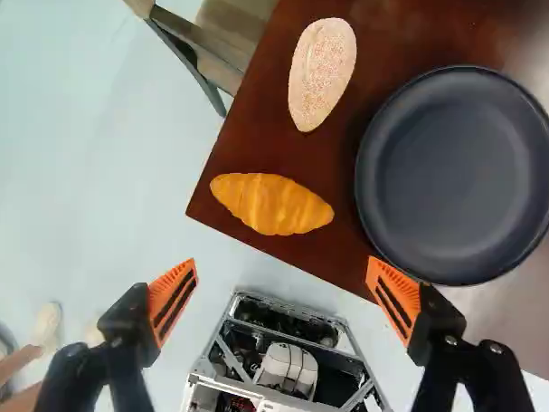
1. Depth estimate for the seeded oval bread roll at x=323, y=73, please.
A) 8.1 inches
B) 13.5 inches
A)
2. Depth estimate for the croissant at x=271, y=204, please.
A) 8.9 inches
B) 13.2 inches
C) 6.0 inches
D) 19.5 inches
A)
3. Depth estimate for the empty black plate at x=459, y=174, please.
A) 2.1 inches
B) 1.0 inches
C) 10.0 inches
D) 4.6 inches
C)
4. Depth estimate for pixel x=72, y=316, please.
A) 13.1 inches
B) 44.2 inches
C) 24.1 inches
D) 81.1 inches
B)
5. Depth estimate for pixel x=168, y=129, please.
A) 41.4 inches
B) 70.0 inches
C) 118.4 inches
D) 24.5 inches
A)
